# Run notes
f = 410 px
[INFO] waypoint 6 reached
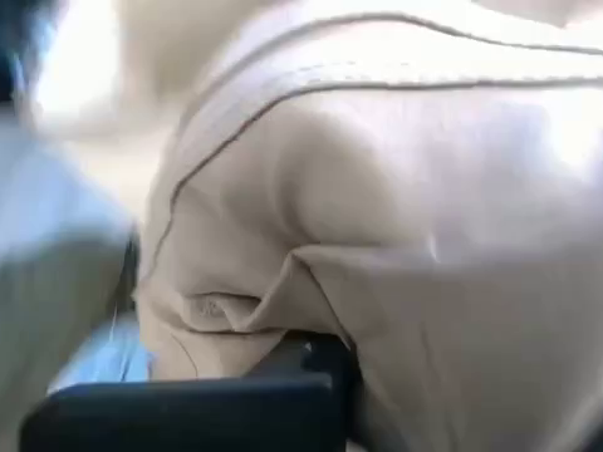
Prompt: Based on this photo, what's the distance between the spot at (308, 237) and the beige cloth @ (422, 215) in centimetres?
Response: Just about 2.4 centimetres.

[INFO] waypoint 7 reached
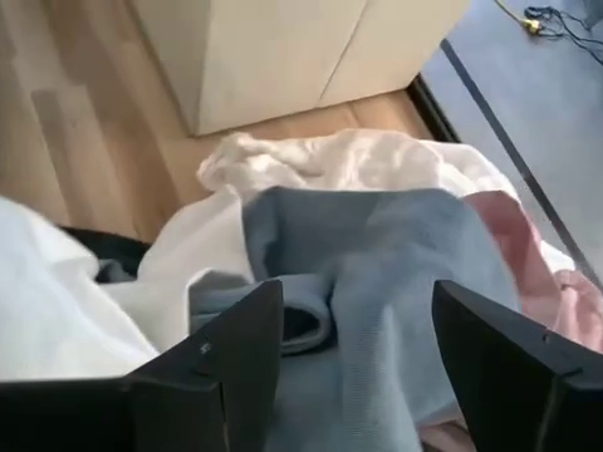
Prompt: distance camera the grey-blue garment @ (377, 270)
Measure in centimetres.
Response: Looks like 18.8 centimetres.

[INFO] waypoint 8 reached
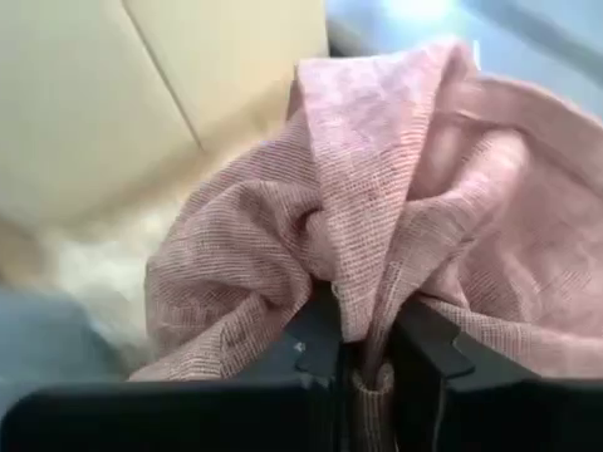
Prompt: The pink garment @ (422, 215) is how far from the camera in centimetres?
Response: The depth is 9.2 centimetres.

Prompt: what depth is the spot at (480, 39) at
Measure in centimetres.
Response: Around 40.2 centimetres.

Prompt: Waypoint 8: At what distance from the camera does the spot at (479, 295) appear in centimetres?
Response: The spot at (479, 295) sits about 11.4 centimetres away.

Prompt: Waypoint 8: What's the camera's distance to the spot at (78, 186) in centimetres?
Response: Around 29.4 centimetres.

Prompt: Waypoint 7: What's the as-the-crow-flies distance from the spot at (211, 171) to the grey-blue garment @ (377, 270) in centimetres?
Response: Somewhere around 21.7 centimetres.

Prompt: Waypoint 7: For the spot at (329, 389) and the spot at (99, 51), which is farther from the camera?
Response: Farther: the spot at (99, 51)

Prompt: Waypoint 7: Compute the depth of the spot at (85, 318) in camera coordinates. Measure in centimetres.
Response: The camera is 15.5 centimetres from the spot at (85, 318).

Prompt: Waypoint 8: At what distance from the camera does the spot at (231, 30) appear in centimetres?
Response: Around 28.1 centimetres.

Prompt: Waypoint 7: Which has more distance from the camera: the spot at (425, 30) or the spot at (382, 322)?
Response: Probably the spot at (425, 30).

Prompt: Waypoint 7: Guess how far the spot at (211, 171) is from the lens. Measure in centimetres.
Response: Looks like 36.0 centimetres.

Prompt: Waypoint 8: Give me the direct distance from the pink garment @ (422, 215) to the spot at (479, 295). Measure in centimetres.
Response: Best guess: 3.9 centimetres.

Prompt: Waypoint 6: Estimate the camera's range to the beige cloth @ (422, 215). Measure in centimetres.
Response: It's roughly 6.8 centimetres from the lens.

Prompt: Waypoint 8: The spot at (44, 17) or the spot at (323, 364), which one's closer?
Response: The spot at (323, 364) sits closer.

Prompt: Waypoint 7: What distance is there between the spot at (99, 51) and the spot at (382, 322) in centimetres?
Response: Just about 40.4 centimetres.

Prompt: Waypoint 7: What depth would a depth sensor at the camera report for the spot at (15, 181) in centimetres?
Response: Roughly 34.8 centimetres.

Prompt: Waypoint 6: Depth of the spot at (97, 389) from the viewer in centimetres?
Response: Depth: 3.7 centimetres.

